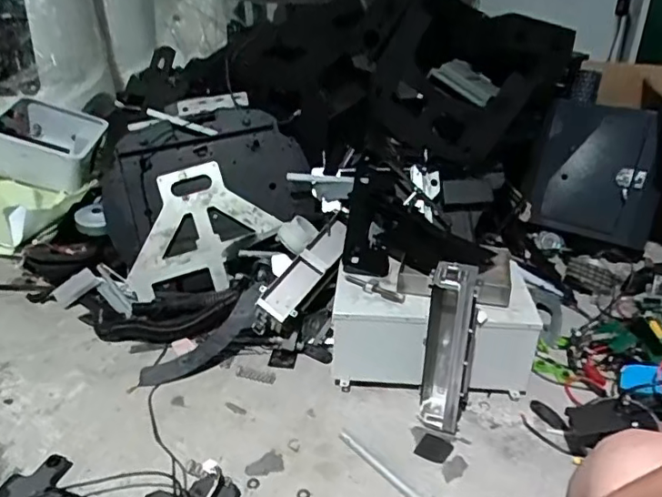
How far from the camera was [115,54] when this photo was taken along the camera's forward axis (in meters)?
2.328

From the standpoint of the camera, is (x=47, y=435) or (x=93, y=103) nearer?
(x=47, y=435)

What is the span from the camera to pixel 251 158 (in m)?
1.429

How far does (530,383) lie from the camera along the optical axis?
3.994 feet

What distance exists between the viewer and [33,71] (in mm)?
2070

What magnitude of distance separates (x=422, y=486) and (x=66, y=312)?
100.3 centimetres

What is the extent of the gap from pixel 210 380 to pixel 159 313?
0.255 m

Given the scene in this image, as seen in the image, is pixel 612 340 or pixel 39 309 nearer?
pixel 612 340

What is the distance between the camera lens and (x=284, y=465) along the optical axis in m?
1.076

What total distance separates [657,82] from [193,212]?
52.56 inches

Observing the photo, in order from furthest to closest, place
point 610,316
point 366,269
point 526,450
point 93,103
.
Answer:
1. point 93,103
2. point 610,316
3. point 366,269
4. point 526,450

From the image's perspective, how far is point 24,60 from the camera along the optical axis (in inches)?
81.29

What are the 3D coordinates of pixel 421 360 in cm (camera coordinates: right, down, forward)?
(19.3, 23.9, 117.3)

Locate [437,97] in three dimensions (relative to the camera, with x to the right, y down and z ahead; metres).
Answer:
(0.284, -0.400, 1.466)

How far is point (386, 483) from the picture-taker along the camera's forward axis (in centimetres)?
103.4

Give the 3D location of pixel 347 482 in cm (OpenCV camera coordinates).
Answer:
(3.2, 44.1, 103.9)

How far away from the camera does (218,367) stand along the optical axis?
128.1 cm

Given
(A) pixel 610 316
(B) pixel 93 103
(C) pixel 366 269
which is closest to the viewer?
(C) pixel 366 269

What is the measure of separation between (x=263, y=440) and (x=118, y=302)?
0.617m

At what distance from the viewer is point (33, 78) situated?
81.39 inches

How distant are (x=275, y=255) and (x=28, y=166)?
1021 millimetres

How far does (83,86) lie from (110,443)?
61.80 inches

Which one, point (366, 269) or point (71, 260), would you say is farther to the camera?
point (71, 260)
